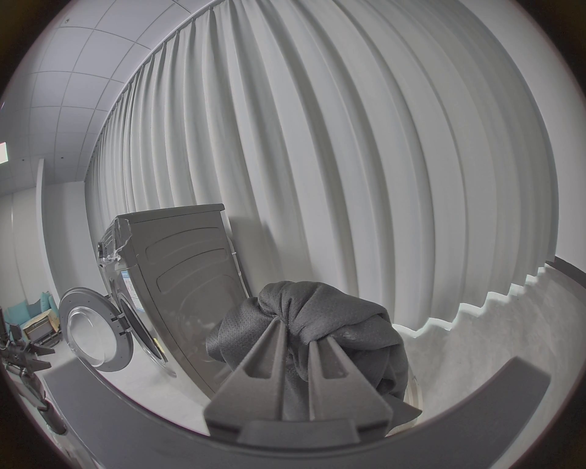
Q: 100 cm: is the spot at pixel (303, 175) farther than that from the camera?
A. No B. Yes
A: A. No
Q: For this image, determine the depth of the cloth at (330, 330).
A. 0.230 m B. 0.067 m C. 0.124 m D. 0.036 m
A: B. 0.067 m
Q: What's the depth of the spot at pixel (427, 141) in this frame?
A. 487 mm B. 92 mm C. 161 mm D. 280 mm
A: A. 487 mm
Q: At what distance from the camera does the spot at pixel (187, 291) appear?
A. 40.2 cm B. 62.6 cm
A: A. 40.2 cm
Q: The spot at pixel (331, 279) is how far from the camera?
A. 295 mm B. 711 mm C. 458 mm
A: B. 711 mm
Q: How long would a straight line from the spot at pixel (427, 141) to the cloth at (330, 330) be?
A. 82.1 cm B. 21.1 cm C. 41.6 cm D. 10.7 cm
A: A. 82.1 cm
